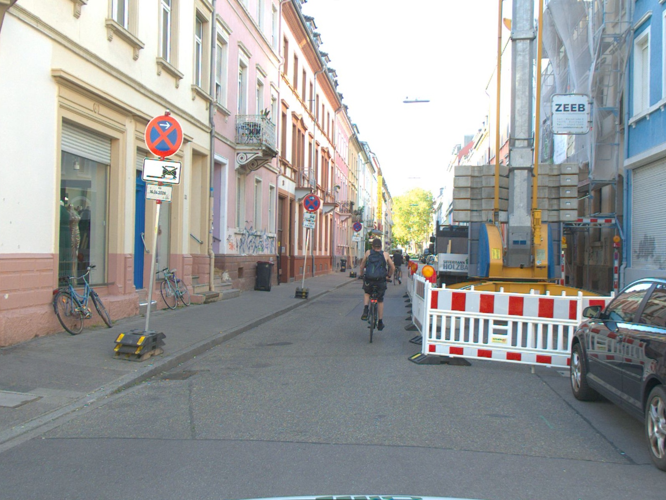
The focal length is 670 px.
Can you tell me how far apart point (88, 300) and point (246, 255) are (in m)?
11.7

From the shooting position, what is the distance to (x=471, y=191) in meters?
18.0

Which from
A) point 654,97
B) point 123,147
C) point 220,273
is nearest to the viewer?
point 123,147

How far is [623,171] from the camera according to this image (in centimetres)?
1988

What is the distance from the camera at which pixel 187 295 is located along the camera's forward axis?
1701 centimetres

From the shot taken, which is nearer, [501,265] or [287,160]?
[501,265]

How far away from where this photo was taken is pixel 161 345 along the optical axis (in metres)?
9.99

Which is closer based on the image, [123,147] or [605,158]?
[123,147]

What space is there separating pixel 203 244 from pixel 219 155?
2.70 meters

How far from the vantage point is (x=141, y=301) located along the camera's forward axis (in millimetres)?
14650

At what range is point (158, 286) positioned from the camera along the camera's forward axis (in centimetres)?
1596

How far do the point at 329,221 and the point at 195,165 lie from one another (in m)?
27.9

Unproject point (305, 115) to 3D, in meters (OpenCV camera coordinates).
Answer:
(-1.46, -6.91, 36.18)

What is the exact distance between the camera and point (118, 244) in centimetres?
1332

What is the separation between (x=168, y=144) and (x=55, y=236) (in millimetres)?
2696

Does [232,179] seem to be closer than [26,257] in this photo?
No

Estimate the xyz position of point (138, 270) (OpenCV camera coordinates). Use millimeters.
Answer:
(-4345, 429, 15044)

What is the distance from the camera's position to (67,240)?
41.0ft

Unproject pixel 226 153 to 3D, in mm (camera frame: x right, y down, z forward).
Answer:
(-3279, -2833, 20633)

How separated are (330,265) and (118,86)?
3605 cm

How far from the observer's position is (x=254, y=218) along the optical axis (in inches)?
973

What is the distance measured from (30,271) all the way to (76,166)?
284 cm

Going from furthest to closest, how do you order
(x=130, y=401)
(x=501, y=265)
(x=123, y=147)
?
(x=501, y=265)
(x=123, y=147)
(x=130, y=401)
